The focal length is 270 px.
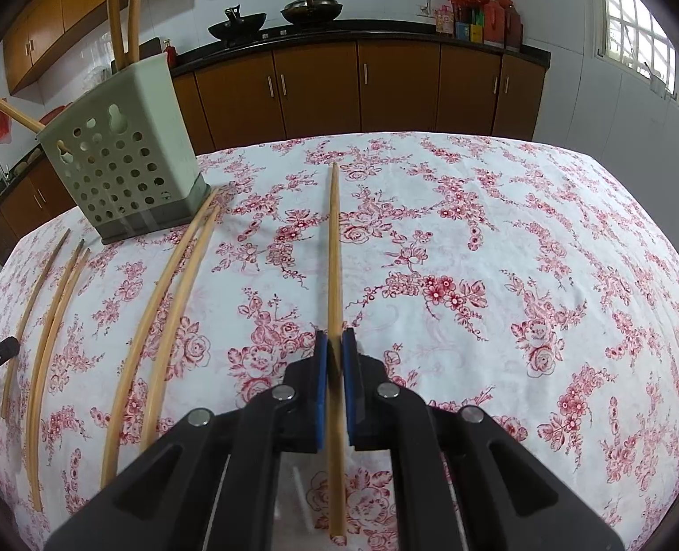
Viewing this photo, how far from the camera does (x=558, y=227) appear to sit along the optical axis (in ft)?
0.59

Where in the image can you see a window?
[637,32]

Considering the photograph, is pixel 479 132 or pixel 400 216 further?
pixel 479 132

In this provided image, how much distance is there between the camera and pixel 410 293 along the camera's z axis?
147 millimetres

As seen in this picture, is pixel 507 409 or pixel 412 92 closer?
pixel 507 409

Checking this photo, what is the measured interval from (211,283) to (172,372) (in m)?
0.06

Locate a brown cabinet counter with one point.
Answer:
(381, 86)

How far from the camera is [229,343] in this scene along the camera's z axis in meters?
0.13

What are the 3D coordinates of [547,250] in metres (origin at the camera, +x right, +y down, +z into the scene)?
(0.159, -0.019, 0.163)

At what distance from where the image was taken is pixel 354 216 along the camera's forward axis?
0.632ft

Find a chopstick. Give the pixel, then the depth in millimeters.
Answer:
(333,251), 167 millimeters

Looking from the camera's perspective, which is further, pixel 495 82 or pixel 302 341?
pixel 495 82

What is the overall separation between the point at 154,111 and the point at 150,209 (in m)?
0.09

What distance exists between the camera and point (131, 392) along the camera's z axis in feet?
0.36

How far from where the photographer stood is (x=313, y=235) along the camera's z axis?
0.18 metres

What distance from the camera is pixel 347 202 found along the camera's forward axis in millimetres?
204

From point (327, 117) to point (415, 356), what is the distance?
4.305 feet

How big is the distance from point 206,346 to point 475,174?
268 mm

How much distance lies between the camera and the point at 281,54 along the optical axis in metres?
0.88

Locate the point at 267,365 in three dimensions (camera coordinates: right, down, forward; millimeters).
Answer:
(-35, 44, 124)

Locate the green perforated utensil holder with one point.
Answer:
[122, 162]
